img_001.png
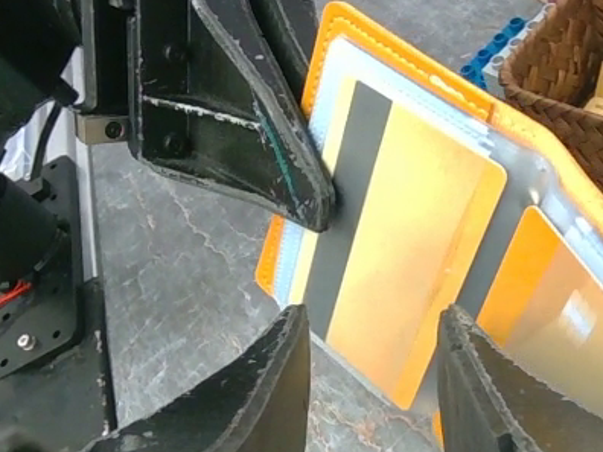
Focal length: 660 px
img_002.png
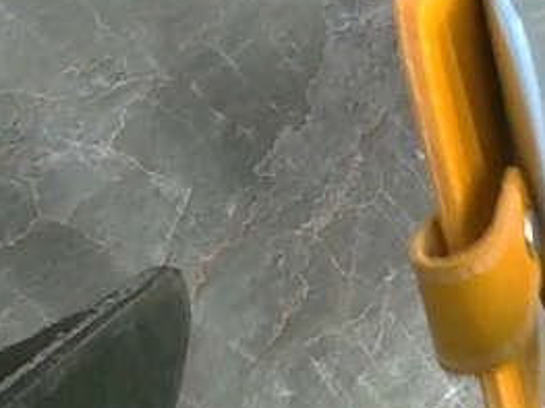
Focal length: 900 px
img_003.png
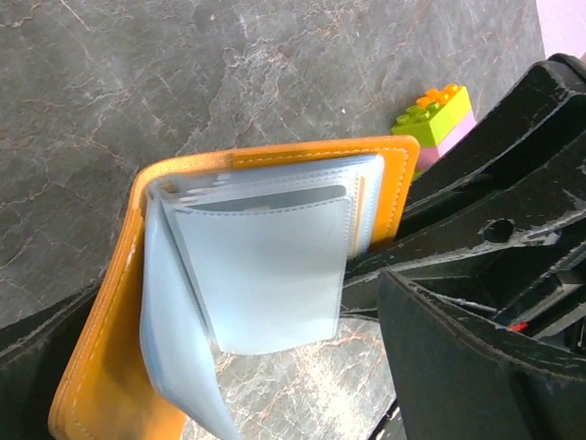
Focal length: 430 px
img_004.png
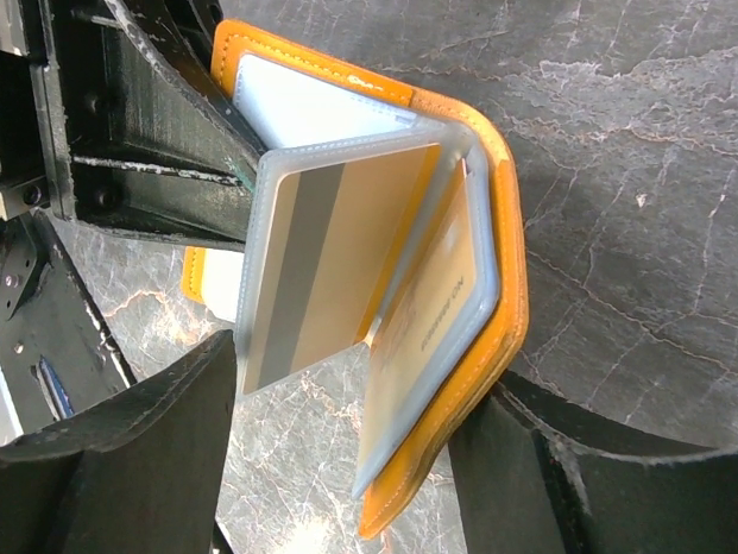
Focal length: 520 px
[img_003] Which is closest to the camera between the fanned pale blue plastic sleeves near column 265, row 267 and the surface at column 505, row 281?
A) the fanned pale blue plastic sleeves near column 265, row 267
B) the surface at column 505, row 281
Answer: A
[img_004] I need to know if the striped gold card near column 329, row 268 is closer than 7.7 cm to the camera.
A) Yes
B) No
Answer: B
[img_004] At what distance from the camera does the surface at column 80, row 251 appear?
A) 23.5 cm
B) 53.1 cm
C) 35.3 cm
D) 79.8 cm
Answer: C
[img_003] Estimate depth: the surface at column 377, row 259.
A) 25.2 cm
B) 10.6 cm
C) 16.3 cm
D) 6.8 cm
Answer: C
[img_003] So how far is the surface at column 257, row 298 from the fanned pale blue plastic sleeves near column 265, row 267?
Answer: 1.6 cm
